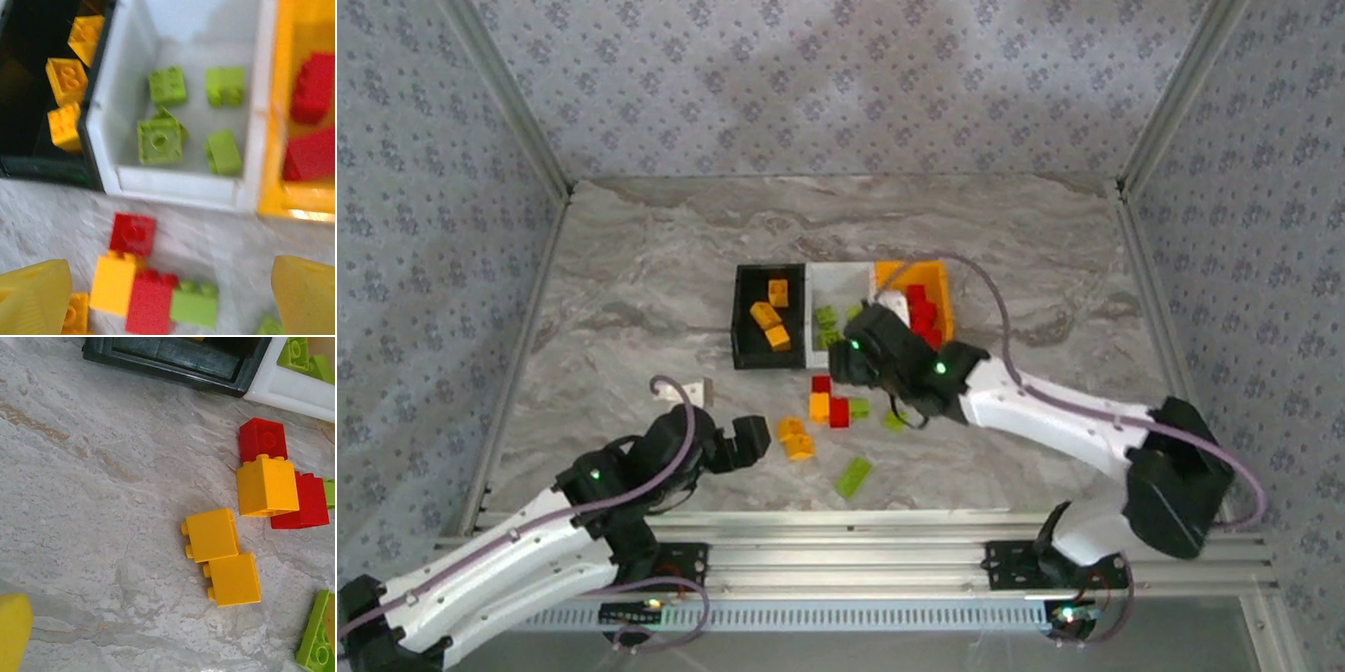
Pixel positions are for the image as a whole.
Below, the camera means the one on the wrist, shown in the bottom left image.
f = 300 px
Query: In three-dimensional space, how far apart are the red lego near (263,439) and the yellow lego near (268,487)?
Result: 4.4 centimeters
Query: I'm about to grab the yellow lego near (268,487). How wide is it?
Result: 4.3 centimeters
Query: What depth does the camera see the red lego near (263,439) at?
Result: 23.2 centimeters
